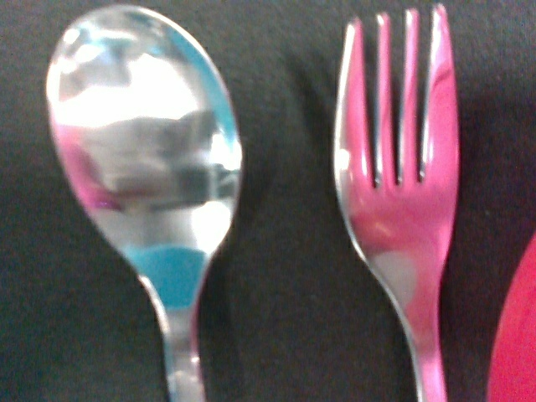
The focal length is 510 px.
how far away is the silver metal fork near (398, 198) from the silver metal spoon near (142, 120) 6.1 centimetres.
